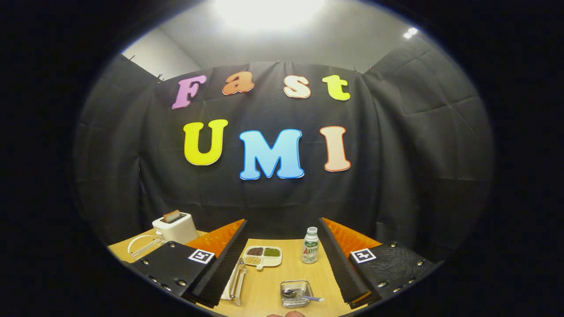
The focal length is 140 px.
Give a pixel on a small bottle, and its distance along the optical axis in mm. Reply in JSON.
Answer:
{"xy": [310, 245], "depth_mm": 408}

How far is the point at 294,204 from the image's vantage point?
77.1cm

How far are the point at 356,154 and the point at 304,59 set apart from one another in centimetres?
94.5

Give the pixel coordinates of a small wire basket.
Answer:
[294,288]

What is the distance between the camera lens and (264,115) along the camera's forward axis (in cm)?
77.7

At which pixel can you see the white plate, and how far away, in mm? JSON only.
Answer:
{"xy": [269, 260], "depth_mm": 443}

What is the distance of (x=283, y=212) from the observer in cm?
76.5

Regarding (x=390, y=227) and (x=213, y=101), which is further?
(x=213, y=101)

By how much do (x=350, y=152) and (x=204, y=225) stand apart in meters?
1.03

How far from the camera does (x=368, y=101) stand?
79.1 centimetres

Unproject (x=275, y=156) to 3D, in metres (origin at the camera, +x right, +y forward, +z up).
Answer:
(-0.056, 0.773, 0.050)

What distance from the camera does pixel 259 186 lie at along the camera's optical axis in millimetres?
762

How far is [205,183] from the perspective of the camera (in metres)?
0.73

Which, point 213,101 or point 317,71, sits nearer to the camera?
point 213,101

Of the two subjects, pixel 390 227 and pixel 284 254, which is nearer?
pixel 284 254

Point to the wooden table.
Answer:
(264, 281)

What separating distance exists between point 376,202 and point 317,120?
2.229 feet

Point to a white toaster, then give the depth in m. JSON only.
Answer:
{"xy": [175, 226], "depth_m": 0.406}

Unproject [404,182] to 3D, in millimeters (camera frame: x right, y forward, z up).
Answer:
(654, 590, -118)

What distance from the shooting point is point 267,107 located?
78.0 centimetres

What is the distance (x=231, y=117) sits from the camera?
76.3 centimetres

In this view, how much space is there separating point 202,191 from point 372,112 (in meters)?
1.22
